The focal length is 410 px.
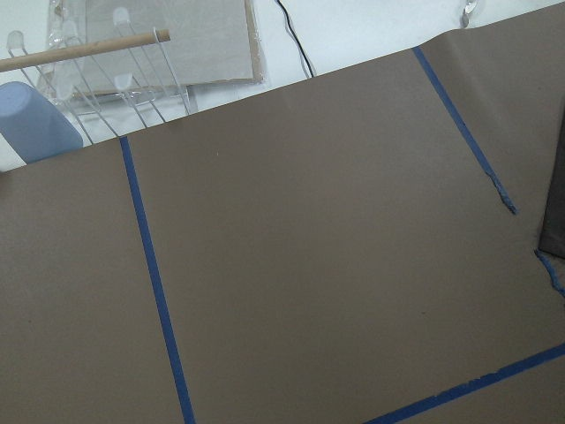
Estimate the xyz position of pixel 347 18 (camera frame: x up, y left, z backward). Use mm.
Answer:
(337, -111, -705)

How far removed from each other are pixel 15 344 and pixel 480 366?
0.480m

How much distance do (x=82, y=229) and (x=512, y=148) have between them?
0.518 meters

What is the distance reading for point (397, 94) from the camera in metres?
0.526

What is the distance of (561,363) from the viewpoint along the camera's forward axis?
40.9 cm

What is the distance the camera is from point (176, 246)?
46.4 centimetres

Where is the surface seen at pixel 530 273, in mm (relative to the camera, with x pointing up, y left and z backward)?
(-64, -267, -443)

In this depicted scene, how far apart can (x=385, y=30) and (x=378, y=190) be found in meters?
0.359

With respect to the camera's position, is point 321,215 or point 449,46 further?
point 449,46

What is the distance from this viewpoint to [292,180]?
0.489 meters

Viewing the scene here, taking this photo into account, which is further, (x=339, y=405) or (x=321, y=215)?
(x=321, y=215)

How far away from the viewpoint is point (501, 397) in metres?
0.400

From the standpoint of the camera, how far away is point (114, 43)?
48.1cm

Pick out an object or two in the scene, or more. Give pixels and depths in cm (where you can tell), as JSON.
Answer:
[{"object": "clear rack", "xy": [124, 82]}, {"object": "wooden dowel", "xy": [79, 50], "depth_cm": 47.6}, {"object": "blue cup", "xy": [34, 123], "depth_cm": 48.5}]

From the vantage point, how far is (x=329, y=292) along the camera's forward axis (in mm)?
441

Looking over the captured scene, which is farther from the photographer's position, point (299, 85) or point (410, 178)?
point (299, 85)

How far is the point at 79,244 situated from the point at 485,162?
0.484 m

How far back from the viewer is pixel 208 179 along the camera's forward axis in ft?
1.614
